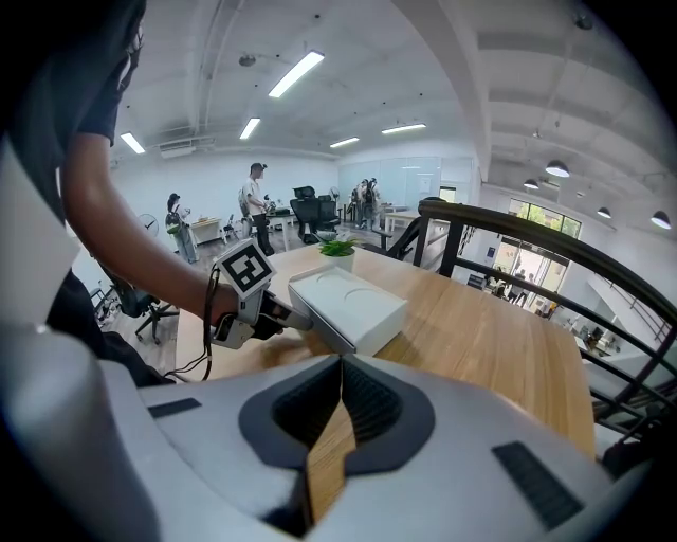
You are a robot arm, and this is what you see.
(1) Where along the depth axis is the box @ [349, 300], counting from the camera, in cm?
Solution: 32.1 cm
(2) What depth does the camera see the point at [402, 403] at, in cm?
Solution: 4.7 cm
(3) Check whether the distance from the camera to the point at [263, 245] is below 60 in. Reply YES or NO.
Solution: NO
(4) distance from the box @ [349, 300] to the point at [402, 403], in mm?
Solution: 274 mm
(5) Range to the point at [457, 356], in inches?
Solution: 10.3 in
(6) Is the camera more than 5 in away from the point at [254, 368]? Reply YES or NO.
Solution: YES
